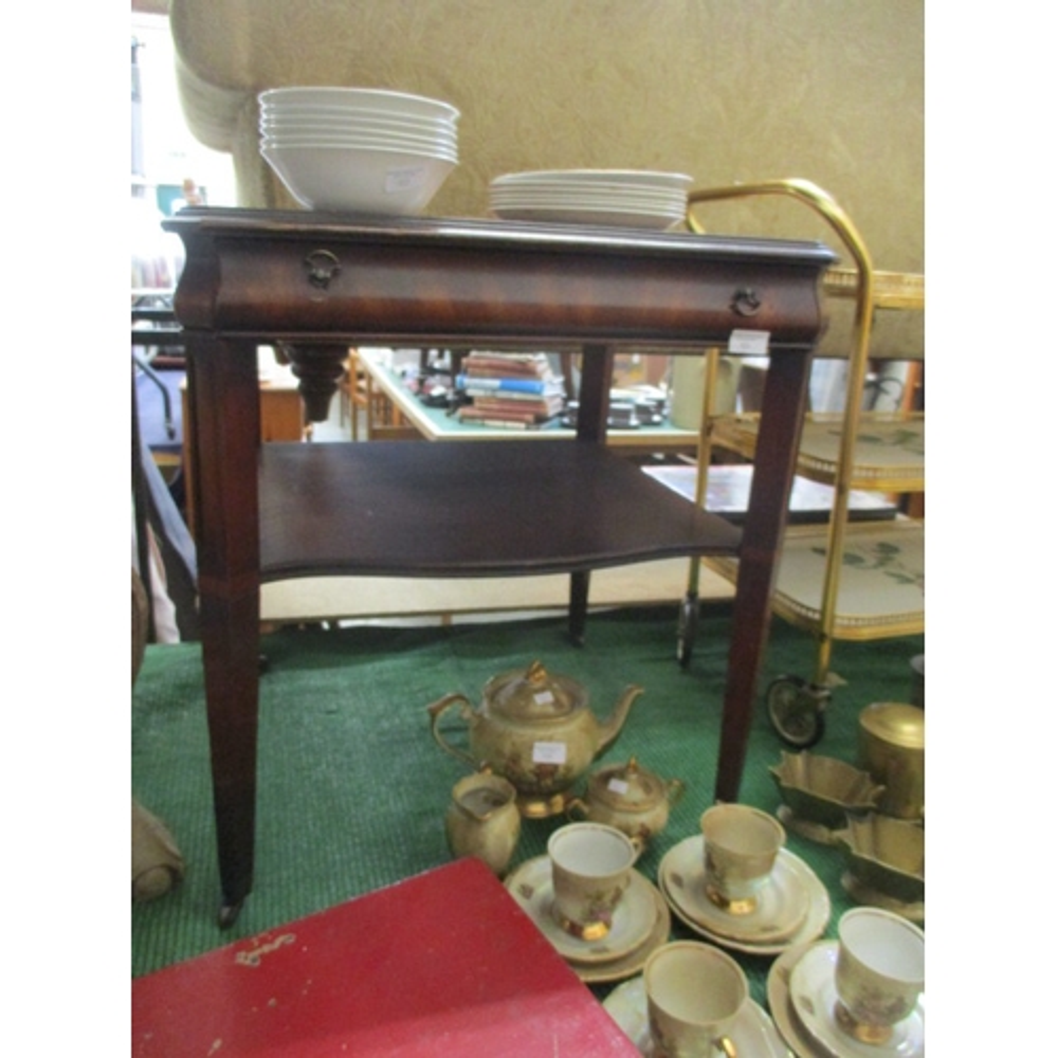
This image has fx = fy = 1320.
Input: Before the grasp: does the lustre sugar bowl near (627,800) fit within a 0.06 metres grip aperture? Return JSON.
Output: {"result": false}
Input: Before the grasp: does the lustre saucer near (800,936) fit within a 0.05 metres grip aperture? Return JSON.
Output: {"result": false}
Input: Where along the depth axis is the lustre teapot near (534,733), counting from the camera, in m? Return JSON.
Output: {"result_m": 1.229}
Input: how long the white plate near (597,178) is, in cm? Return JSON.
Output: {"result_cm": 17.4}
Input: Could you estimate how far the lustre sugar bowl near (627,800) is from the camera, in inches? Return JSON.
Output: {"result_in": 47.7}
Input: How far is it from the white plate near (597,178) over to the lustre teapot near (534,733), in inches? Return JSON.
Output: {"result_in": 19.8}
